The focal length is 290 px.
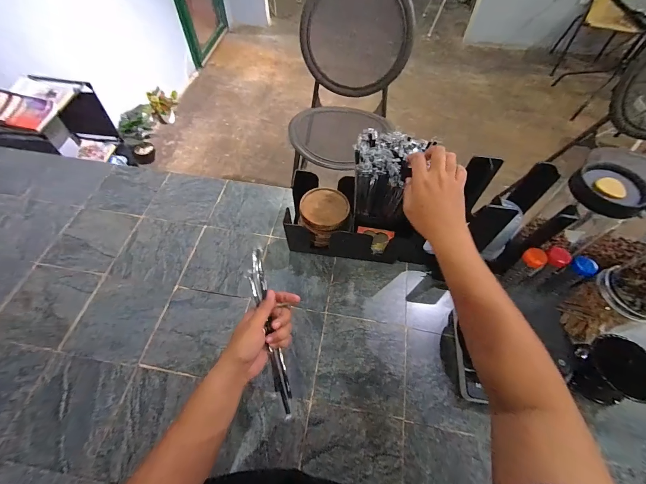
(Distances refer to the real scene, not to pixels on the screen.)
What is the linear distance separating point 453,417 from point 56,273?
0.787 meters

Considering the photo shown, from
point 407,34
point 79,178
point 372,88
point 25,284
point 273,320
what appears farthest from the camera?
point 372,88

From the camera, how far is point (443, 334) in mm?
539

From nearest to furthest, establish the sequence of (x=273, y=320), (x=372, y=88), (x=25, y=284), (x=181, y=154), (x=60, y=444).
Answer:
(x=273, y=320), (x=60, y=444), (x=25, y=284), (x=372, y=88), (x=181, y=154)

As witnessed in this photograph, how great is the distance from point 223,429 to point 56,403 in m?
0.328

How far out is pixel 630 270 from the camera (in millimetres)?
439

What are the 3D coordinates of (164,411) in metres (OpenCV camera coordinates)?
(-0.251, 0.269, 0.466)

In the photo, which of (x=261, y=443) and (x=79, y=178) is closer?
(x=261, y=443)

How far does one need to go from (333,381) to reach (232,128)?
8.247 feet

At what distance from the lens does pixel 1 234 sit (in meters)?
0.638

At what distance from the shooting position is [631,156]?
109.7 cm

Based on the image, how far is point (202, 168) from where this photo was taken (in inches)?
83.10

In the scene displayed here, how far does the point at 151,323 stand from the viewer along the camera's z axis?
541 millimetres

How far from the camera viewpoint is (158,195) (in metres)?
0.717

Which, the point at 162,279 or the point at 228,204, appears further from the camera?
the point at 228,204

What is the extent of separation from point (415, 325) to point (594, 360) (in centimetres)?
31.1

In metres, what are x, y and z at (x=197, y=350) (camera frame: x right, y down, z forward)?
(-0.220, 0.190, 0.516)

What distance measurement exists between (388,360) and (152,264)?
1.643 feet

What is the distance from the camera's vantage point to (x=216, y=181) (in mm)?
747

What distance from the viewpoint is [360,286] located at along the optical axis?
0.588 meters

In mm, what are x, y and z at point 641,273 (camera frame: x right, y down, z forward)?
(456, 44, 421)

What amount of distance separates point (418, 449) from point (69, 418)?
1.775ft

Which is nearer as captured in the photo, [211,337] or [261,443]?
[261,443]
